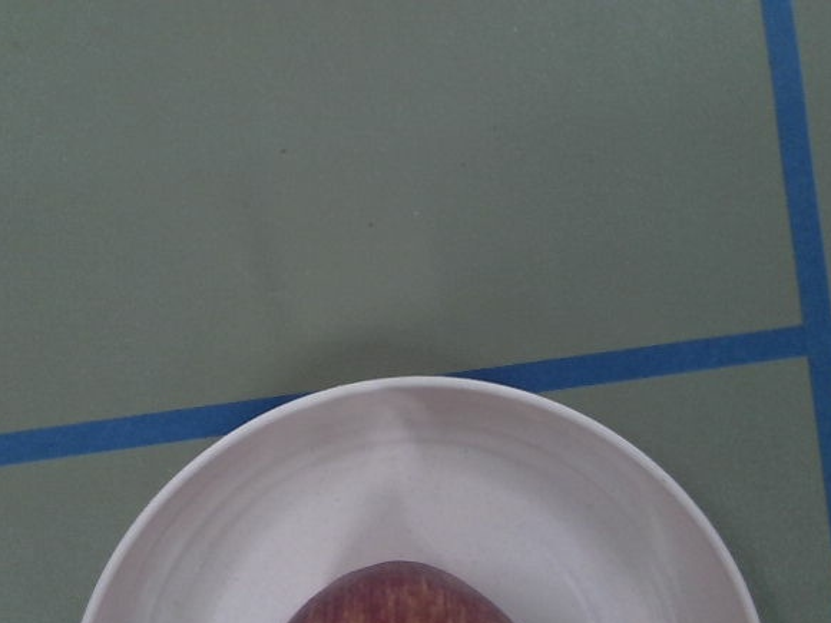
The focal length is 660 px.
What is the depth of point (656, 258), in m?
0.212
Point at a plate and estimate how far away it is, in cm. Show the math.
Position in the image: (403, 459)
Edge pixels: (128, 532), (715, 532)
Apparent span = 715 - 128 = 587 px
Real span ≈ 16.3 cm
Distance = focal length * real span / apparent span = 660 * 16.3 / 587 = 18.3 cm
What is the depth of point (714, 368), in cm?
21.2
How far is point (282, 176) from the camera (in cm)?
21.0
